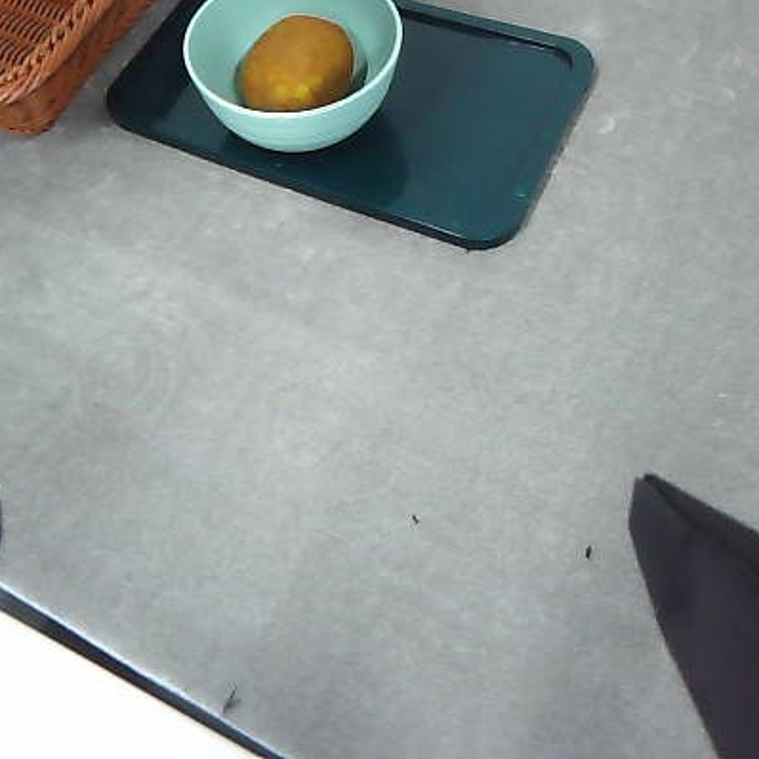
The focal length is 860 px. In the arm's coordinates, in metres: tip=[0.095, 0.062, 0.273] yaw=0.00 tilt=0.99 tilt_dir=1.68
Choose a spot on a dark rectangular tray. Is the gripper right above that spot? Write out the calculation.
Dark rectangular tray: pixel (471, 149)
Going straight down, the gripper lands: below the image
Gap right in the image ≈ 0.052 m
Gap up in the image ≈ 0.305 m
Image right, in the arm's axes = (cos(yaw), sin(yaw)) = (cos(0.00), sin(0.00)) = (1.000, 0.000)
Image up, in the arm's axes = (-sin(yaw), cos(yaw)) = (0.000, 1.000)
Move = gap right · image right + gap up · image up = 0.052 · (1.000, 0.000) + 0.305 · (0.000, 1.000) = (0.052, 0.305) m
Goal = tip + move = (0.095, 0.062) + (0.052, 0.305) = (0.147, 0.367) m
Distance to move = √(0.052² + 0.305²) = 0.309 m
Lined up (within 0.02 m)? 0.309 ≥ 0.02, so no
